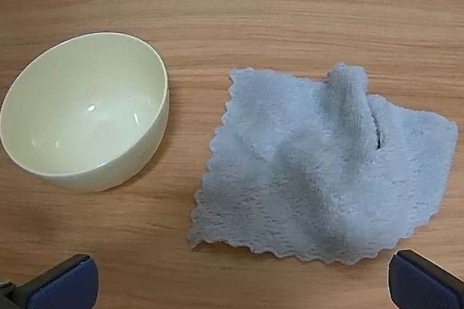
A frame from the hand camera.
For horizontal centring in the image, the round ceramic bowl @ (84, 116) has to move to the right.
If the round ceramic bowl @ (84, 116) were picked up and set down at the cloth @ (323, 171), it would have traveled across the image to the right.
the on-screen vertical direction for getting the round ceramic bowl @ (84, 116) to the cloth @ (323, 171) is down
